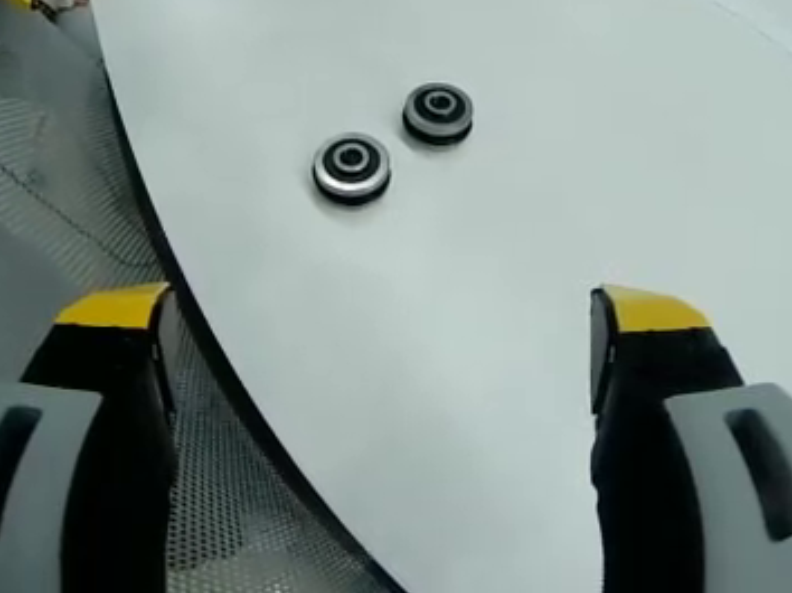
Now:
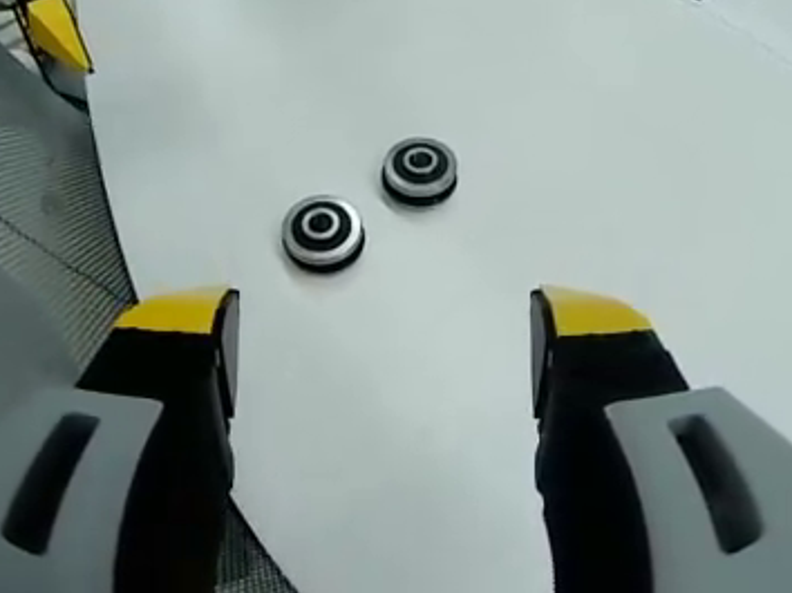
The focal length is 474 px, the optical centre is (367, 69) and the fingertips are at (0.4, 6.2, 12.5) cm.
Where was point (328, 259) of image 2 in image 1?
[357, 191]
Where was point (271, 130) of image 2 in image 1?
[291, 76]
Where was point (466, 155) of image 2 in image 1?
[479, 101]
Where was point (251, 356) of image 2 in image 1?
[281, 290]
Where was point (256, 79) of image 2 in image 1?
[272, 30]
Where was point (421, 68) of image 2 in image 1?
[431, 24]
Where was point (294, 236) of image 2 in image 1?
[324, 168]
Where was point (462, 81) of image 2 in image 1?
[470, 37]
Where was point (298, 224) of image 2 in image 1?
[329, 158]
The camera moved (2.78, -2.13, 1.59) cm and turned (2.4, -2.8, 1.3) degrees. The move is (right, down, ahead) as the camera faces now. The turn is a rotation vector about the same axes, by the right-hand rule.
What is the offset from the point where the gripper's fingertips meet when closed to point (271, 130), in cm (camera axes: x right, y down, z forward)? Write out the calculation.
In image 1: (291, 76)
Lens distortion: small
With the camera's turn undone = (291, 76) rotated by (-2.4, 2.8, -1.3) degrees = (315, 97)
Shift in x = 315 - 271 = 44 px
Pixels from centre = 315 - 367 = -52 px
Depth = (focal length * move right - pixels from centre * move ahead) / shift = (474 * 2.78 - (-52) * 1.59) / 44 = (1317.72 - (-82.68)) / 44 = 1400.4 / 44 = 31.8 cm
Right of the camera = (x - centre x) * depth / focal length = (271 - 367) * 31.8 / 474 = -6.4 cm
Down from the camera = (y - centre y) * depth / focal length = (130 - 69) * 31.8 / 474 = 4.1 cm
From the fingertips = (right, down, depth) - fingertips = (-6.4, 4.1, 31.8) - (0.4, 6.2, 12.5) = (-6.8, -2.1, 19.3) cm
Would closing now pinch that exact spot? no
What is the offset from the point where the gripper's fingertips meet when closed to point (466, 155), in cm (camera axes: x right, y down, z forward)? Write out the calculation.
In image 1: (479, 101)
Lens distortion: small
With the camera's turn undone = (479, 101) rotated by (-2.4, 2.8, -1.3) degrees = (505, 119)
Shift in x = 505 - 466 = 39 px
Pixels from centre = 505 - 367 = 138 px
Depth = (focal length * move right - pixels from centre * move ahead) / shift = (474 * 2.78 - 138 * 1.59) / 39 = (1317.72 - 219.42) / 39 = 1098.3 / 39 = 28.2 cm
Right of the camera = (x - centre x) * depth / focal length = (466 - 367) * 28.2 / 474 = 5.9 cm
Down from the camera = (y - centre y) * depth / focal length = (155 - 69) * 28.2 / 474 = 5.1 cm
From the fingertips = (right, down, depth) - fingertips = (5.9, 5.1, 28.2) - (0.4, 6.2, 12.5) = (5.5, -1.1, 15.7) cm
Would closing now pinch that exact spot? no
